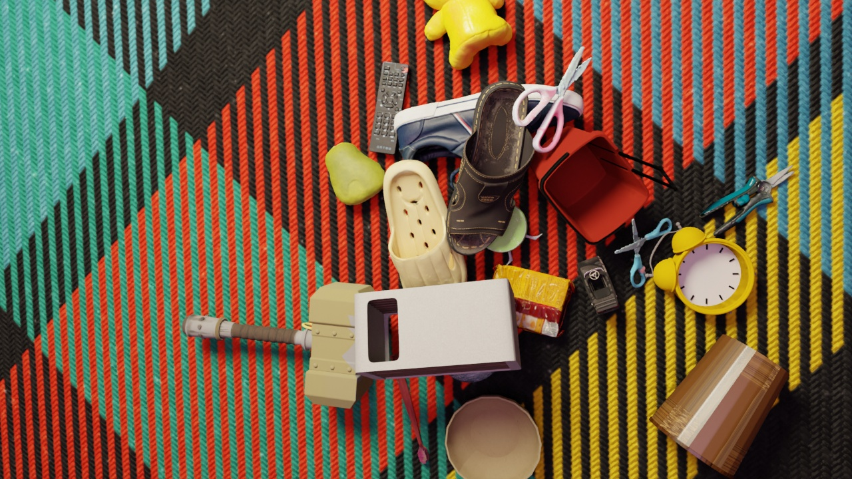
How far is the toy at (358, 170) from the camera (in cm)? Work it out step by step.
Opposite edges: (349, 142), (349, 205)
Physical span across the line of sight ≈ 10.4 cm
Apparent span = 205 − 142 = 63 px
Focal length ≈ 610 px
Distance = focal length × physical span ÷ apparent span = 610 × 10.4 ÷ 63 = 100.7 cm
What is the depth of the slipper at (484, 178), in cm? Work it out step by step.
Opposite edges: (517, 83), (469, 255)
Physical span across the line of sight ≈ 25.8 cm
Apparent span = √((517 − 469)² + (255 − 83)²) = 179 px
Distance = focal length × physical span ÷ apparent span = 610 × 25.8 ÷ 179 = 87.9 cm
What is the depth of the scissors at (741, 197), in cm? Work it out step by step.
Opposite edges: (700, 216), (792, 167)
Physical span across the line of sight ≈ 15.6 cm
Apparent span = √((792 − 700)² + (216 − 167)²) = 104 px
Distance = focal length × physical span ÷ apparent span = 610 × 15.6 ÷ 104 = 91.5 cm
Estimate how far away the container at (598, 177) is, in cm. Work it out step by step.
Opposite edges: (564, 127), (641, 207)
Physical span across the line of sight ≈ 15.7 cm
Apparent span = √((641 − 564)² + (207 − 127)²) = 111 px
Distance = focal length × physical span ÷ apparent span = 610 × 15.7 ÷ 111 = 86.3 cm
